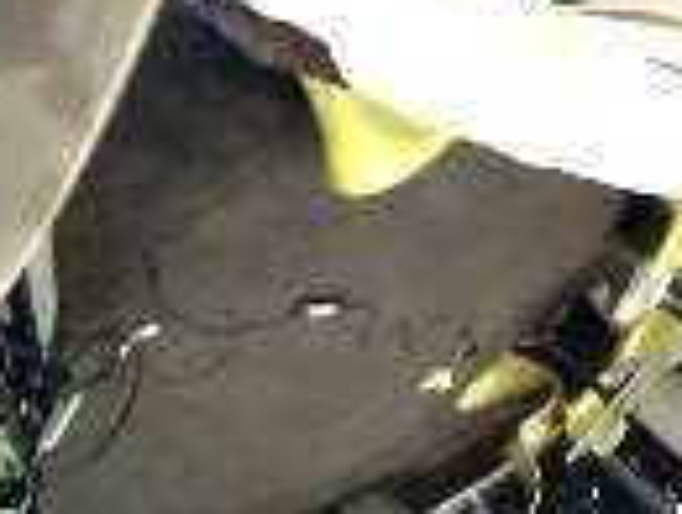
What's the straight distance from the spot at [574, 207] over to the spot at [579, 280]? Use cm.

approximately 74.9 cm

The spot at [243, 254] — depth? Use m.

approximately 1.209 m

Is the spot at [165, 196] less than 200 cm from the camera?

yes

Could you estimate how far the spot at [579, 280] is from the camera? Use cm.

approximately 235.9 cm

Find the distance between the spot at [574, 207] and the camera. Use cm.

approximately 185.0 cm

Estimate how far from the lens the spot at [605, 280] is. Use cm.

approximately 261.3 cm

